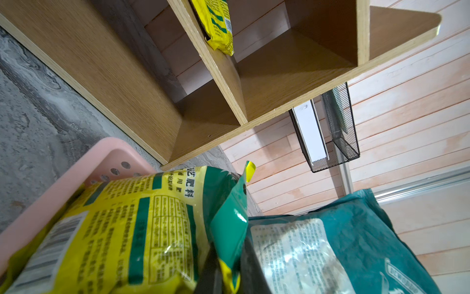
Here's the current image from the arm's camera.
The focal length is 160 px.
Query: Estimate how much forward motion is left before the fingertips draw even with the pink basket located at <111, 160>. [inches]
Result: approximately 2.6 inches
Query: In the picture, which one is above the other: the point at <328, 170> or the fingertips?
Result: the point at <328, 170>
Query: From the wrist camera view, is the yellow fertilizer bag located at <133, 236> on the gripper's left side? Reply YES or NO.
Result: YES
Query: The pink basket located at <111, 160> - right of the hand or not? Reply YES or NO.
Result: NO
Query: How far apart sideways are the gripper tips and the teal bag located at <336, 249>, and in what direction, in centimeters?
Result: right: 10.1 centimeters
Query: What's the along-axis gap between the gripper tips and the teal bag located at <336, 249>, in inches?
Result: approximately 1.5 inches
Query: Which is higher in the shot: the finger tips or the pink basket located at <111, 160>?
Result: the pink basket located at <111, 160>
